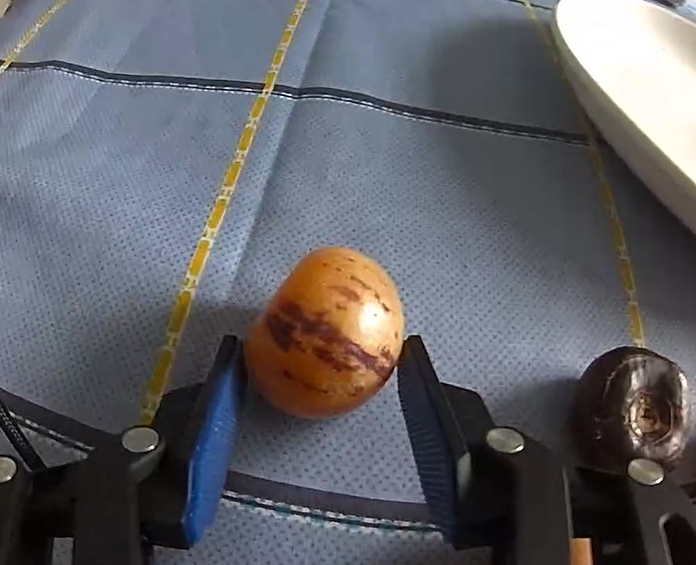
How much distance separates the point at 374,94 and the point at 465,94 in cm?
4.6

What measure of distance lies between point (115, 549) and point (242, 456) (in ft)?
0.231

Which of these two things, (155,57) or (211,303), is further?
(155,57)

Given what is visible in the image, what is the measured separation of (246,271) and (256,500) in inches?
2.83

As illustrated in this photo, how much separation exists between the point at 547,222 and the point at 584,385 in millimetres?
74

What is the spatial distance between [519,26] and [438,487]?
0.965 ft

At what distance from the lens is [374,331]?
0.342 ft

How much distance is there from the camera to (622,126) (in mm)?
160

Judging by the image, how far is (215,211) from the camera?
0.164 meters

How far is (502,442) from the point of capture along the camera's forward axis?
0.081 meters

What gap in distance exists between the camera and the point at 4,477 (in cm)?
6.1

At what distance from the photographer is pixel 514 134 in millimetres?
204

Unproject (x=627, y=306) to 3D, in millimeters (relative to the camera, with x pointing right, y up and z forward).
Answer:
(105, -11, 159)

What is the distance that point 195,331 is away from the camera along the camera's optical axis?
139mm

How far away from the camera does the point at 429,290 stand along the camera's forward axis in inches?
6.12

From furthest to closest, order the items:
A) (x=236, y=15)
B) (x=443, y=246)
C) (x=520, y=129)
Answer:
(x=236, y=15), (x=520, y=129), (x=443, y=246)

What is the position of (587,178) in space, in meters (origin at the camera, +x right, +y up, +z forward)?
(0.108, 0.044, 0.193)

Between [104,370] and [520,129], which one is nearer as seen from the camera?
[104,370]

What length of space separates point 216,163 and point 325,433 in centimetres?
10.9

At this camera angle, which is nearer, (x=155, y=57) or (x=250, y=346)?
(x=250, y=346)

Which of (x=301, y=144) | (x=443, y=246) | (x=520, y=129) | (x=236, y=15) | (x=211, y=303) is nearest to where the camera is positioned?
(x=211, y=303)

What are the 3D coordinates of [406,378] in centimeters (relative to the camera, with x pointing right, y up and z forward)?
(1.4, -2.3, 11.3)

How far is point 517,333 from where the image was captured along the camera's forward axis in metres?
0.150
